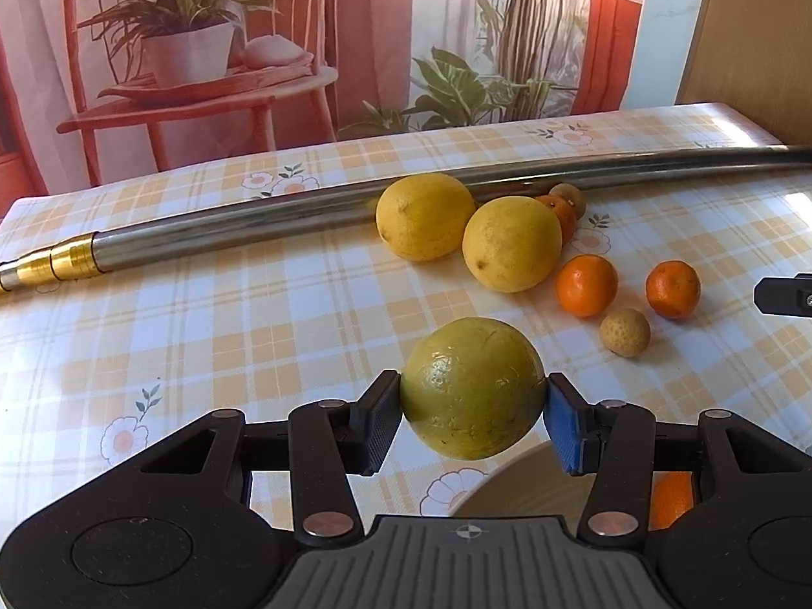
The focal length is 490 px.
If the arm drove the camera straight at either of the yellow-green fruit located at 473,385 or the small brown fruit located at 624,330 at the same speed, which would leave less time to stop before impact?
the yellow-green fruit
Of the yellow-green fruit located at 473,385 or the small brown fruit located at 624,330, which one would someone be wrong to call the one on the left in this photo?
the small brown fruit
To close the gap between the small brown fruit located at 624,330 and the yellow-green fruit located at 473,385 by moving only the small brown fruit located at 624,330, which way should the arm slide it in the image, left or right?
left
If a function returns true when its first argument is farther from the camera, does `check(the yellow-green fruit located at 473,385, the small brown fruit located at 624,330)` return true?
no
